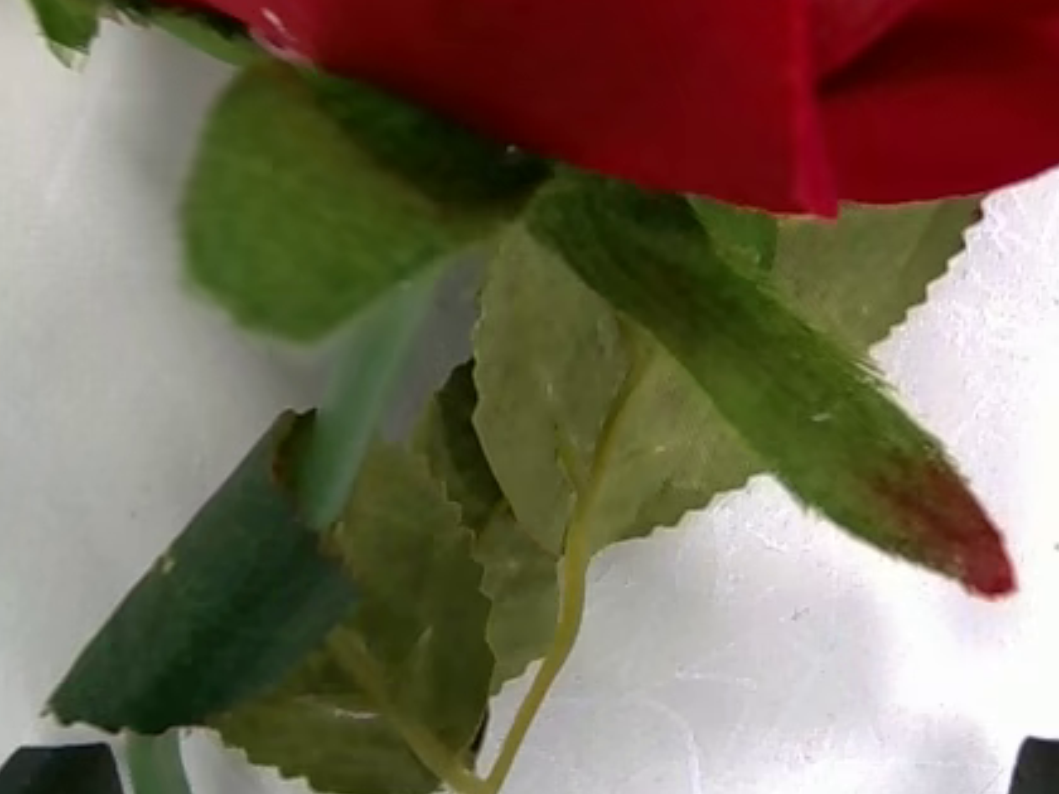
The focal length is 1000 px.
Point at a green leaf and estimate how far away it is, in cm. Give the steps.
Position in the image: (409, 686)
Opposite edges: (316, 788), (464, 530)
Apparent span = √((464 − 316)² + (788 − 530)²) = 297 px
Physical span ≈ 2.7 cm
Distance = focal length × physical span ÷ apparent span = 1000 × 2.7 ÷ 297 = 9.1 cm
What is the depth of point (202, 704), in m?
0.068
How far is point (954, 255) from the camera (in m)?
0.098
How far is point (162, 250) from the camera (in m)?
0.097
